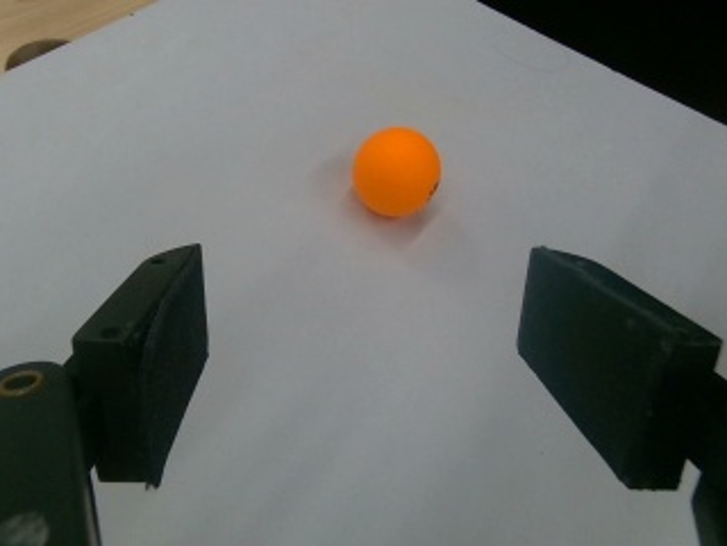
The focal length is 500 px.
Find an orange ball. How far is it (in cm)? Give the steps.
Location: (396, 162)
Opposite edges: (396, 128), (396, 217)
Span in pixels = 217 - 128 = 89 px
Physical span: about 3.9 cm
Distance from the camera = focal length * physical span / span in pixels = 500 * 3.9 / 89 = 21.9 cm
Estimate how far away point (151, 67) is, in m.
0.27
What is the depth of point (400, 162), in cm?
21.4
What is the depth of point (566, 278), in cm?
9.1
